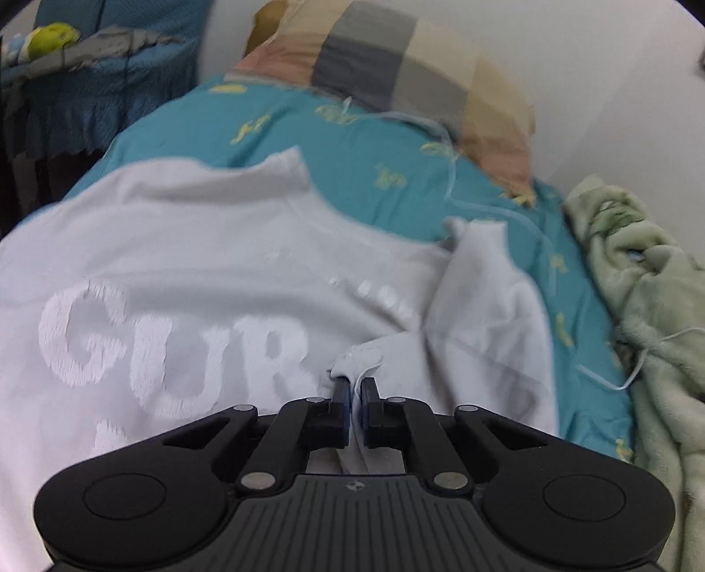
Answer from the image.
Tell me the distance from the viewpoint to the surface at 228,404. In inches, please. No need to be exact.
6
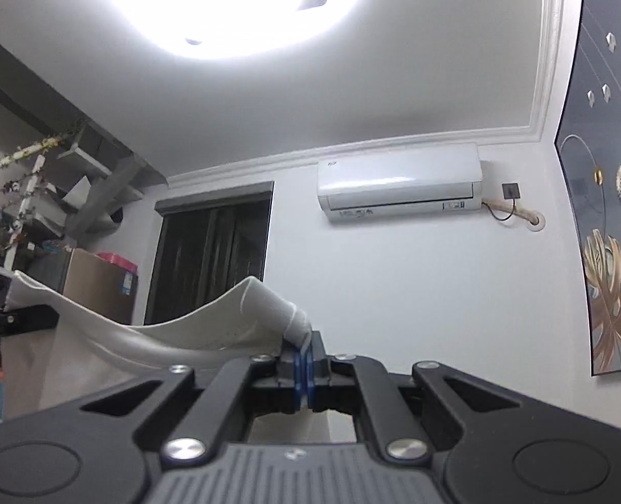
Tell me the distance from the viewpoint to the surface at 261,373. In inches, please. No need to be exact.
4
